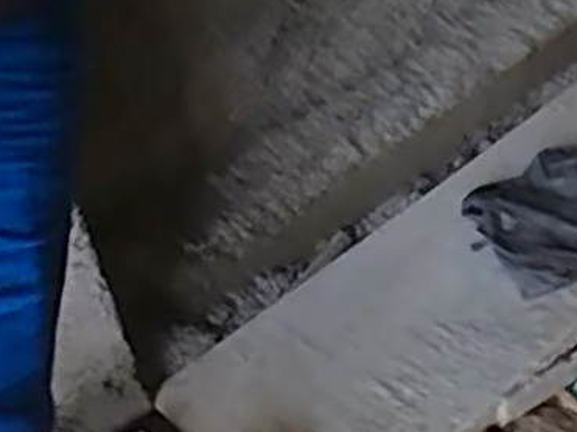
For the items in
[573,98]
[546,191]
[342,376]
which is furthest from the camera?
[573,98]

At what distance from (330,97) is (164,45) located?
0.31 meters

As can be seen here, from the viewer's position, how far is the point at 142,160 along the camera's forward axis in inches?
60.30

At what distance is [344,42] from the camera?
1663 millimetres

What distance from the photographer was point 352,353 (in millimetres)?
1469

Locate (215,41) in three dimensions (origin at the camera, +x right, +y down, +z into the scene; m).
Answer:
(-0.101, -0.242, 1.502)

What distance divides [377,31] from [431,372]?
572 mm

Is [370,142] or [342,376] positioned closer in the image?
[342,376]

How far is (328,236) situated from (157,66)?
381 millimetres

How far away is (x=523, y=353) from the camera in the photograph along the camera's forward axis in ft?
4.69

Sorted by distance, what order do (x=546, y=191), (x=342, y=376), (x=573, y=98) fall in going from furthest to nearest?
(x=573, y=98)
(x=546, y=191)
(x=342, y=376)

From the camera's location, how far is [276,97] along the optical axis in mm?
1617

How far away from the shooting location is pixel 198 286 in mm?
1557

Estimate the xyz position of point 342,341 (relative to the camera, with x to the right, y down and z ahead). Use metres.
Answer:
(0.075, 0.171, 1.490)

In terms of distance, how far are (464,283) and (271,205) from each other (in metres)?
0.31

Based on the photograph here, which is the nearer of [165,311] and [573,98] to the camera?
[165,311]

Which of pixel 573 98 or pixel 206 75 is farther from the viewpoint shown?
pixel 573 98

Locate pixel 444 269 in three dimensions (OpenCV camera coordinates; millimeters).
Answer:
(224, 77, 1552)

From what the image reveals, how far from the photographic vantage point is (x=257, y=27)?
4.982ft

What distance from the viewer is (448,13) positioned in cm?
175.8

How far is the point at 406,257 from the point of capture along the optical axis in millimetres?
1587

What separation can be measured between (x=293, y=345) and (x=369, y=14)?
535 mm

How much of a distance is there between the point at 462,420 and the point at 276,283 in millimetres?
397
